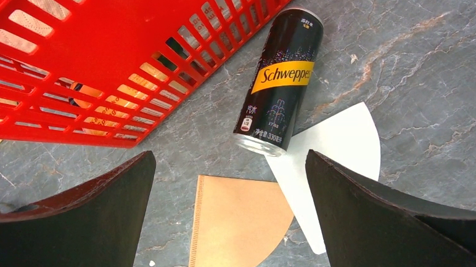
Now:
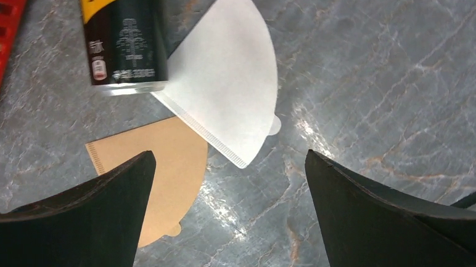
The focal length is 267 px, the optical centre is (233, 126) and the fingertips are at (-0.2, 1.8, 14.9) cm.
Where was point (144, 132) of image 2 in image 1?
[246, 184]
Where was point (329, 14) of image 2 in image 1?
[441, 151]
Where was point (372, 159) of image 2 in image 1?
out of view
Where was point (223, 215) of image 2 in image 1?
out of view
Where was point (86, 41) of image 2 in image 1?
[245, 104]
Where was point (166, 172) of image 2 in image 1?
[248, 225]
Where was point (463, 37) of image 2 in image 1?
out of view
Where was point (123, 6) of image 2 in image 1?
[281, 91]
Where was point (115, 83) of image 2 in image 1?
[252, 137]
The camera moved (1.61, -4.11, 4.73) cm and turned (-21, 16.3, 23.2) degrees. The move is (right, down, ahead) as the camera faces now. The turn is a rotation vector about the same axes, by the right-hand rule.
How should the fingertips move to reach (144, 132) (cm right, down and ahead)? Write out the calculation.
In image 1: (246, 184)
Lens distortion: small
Without the rotation = (246, 184) rotated by (21, -16.3, -23.2) degrees = (173, 93)
Disparity in y = 93 - 132 = -39 px
Pixels from centre = 93 - 126 = -33 px
Depth = (focal length * move down - pixels from centre * move ahead) / disparity = (267 * (-4.11) - (-33) * 4.73) / (-39) = (-1097.37 - (-156.09)) / (-39) = -941.28 / (-39) = 24.1 cm
Right of the camera = (x - centre x) * depth / focal length = (144 - 233) * 24.1 / 267 = -8.0 cm
Down from the camera = (y - centre y) * depth / focal length = (132 - 126) * 24.1 / 267 = 0.5 cm
From the fingertips = (right, down, depth) - fingertips = (-8.0, 0.5, 24.1) - (-0.2, 1.8, 14.9) = (-7.8, -1.3, 9.2) cm
Would the fingertips close on that exact spot? no
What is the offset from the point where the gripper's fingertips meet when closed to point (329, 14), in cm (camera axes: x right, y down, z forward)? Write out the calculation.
In image 1: (441, 151)
Lens distortion: small
Without the rotation = (441, 151) rotated by (21, -16.3, -23.2) degrees = (326, -8)
Disparity in y = -8 - 14 = -22 px
Pixels from centre = -8 - 126 = -134 px
Depth = (focal length * move down - pixels from centre * move ahead) / disparity = (267 * (-4.11) - (-134) * 4.73) / (-22) = (-1097.37 - (-633.82)) / (-22) = -463.55 / (-22) = 21.1 cm
Right of the camera = (x - centre x) * depth / focal length = (329 - 233) * 21.1 / 267 = 7.6 cm
Down from the camera = (y - centre y) * depth / focal length = (14 - 126) * 21.1 / 267 = -8.9 cm
From the fingertips = (right, down, depth) - fingertips = (7.6, -8.9, 21.1) - (-0.2, 1.8, 14.9) = (7.8, -10.7, 6.2) cm
Would the fingertips close on that exact spot? no
